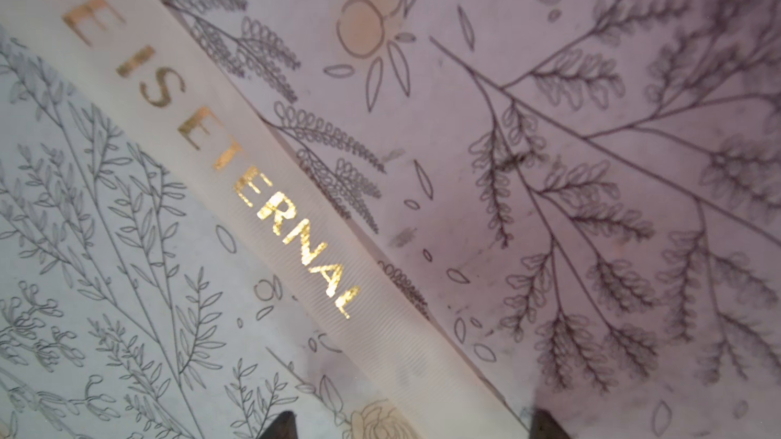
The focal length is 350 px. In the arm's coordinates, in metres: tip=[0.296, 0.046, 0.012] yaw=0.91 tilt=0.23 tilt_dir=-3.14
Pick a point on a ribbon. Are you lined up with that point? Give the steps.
Ribbon: pixel (306, 236)
Where the gripper would land: (414, 410)
Gap right in the image ≈ -0.029 m
Gap up in the image ≈ 0.049 m
Image right, in the arm's axes = (cos(yaw), sin(yaw)) = (cos(0.91), sin(0.91)) = (0.614, 0.790)
Image up, in the arm's axes = (-sin(yaw), cos(yaw)) = (-0.790, 0.614)
Move = gap right × image right + gap up × image up = -0.029 × (0.614, 0.790) + 0.049 × (-0.790, 0.614) = (-0.057, 0.007) m
Goal = tip + move = (0.296, 0.046) + (-0.057, 0.007) = (0.239, 0.053) m
Length of the move = √((-0.057)² + 0.007²) = 0.057 m
Lined up (within 0.02 m)? 0.057 ≥ 0.02, so no
